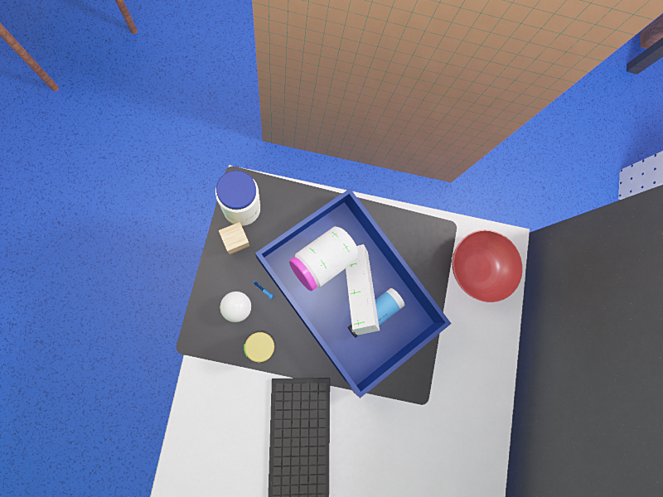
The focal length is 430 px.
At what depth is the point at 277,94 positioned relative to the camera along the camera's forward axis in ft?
4.415

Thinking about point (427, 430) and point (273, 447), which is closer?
point (273, 447)

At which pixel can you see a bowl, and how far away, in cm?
[487, 266], 106.7 cm

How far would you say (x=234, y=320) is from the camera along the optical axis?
0.927 m

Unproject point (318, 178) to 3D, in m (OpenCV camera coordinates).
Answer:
(-0.051, -0.280, 1.723)

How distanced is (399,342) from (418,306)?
3.90 inches

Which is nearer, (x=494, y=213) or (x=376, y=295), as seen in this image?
(x=376, y=295)

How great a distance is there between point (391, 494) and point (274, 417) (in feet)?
1.025

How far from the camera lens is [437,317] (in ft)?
3.214

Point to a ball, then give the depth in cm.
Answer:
[235, 306], 91.3 cm

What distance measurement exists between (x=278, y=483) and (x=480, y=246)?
0.713 metres

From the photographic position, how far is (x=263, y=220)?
40.13 inches

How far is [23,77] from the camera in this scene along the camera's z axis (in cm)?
164.2

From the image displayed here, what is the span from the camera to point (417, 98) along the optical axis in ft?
4.043

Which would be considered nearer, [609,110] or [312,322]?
[312,322]

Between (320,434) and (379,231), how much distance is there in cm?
46.5

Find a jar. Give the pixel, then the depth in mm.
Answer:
(324,258), 889 mm

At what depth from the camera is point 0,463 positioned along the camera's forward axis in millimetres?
1416

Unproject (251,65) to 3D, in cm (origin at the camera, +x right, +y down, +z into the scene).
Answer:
(-32.9, -75.1, 176.9)

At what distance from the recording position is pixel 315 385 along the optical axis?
954mm
